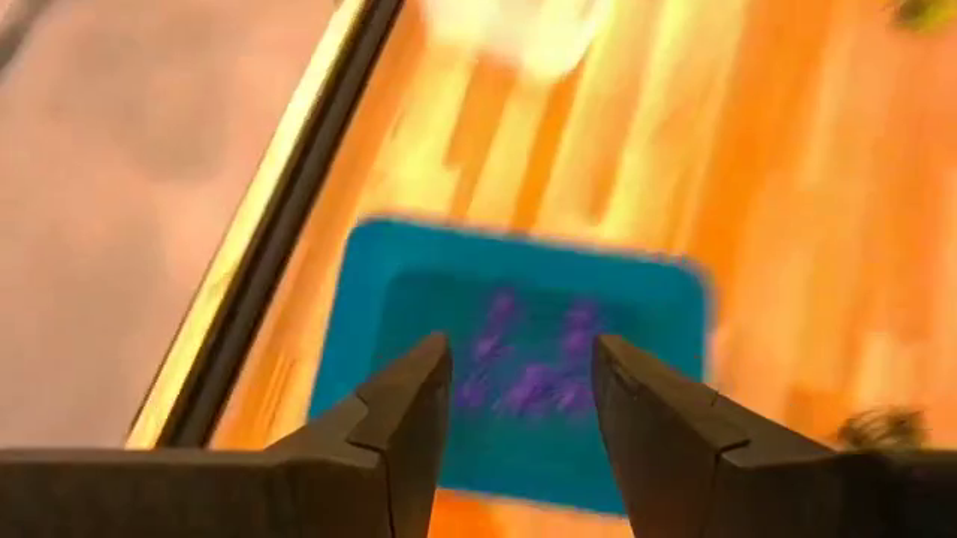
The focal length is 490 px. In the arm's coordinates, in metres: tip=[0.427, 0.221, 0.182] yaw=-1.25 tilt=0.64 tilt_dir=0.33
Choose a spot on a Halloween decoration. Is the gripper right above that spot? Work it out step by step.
Halloween decoration: pixel (530, 386)
Going straight down, the gripper lands at: (503, 395)
Error right in the image ≈ 0.016 m
Error up in the image ≈ 0.005 m
Image right, in the arm's axes = (cos(yaw), sin(yaw)) = (cos(-1.25), sin(-1.25)) = (0.315, -0.949)
Image up, in the arm's axes = (-sin(yaw), cos(yaw)) = (0.949, 0.315)
Move = error right × image right + error up × image up = 0.016 × (0.315, -0.949) + 0.005 × (0.949, 0.315) = (0.010, -0.014) m
New position = tip + move = (0.427, 0.221) + (0.010, -0.014) = (0.437, 0.207) m
Distance to move = √(0.010² + (-0.014)²) = 0.017 m
Lined up (within 0.02 m)? 0.017 < 0.02, so yes
